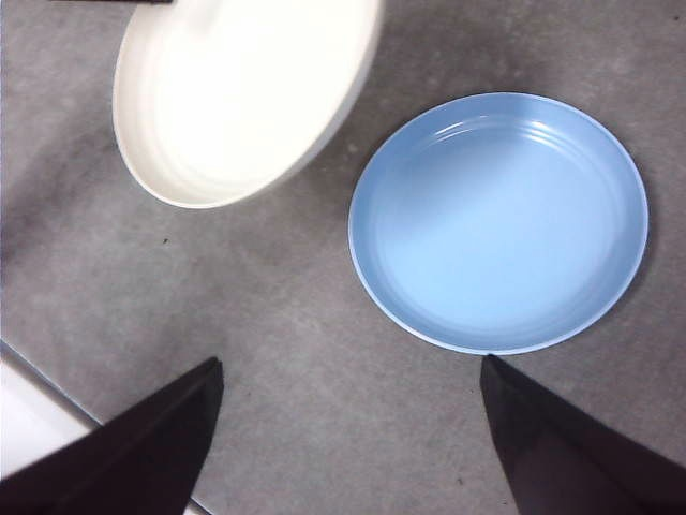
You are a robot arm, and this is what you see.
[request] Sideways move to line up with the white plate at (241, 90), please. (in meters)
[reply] It's 0.073m to the left.
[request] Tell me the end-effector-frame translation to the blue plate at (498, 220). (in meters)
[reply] In the end effector's own frame, reaching the blue plate at (498, 220) takes a move of 0.108m to the right, 0.032m down and 0.236m forward.
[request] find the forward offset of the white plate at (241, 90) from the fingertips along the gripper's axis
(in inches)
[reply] Approx. 9.2in.
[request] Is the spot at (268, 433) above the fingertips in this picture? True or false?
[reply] False.
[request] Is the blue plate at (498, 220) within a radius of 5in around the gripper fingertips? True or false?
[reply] False
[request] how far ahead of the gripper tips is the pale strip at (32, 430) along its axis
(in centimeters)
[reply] 22.0cm ahead.
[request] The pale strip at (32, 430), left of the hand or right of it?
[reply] From what I can see, left.
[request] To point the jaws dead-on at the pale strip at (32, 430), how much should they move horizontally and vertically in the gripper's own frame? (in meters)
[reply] The gripper should go 0.266m to the left and 0.210m down.
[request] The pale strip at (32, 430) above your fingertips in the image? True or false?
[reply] False.
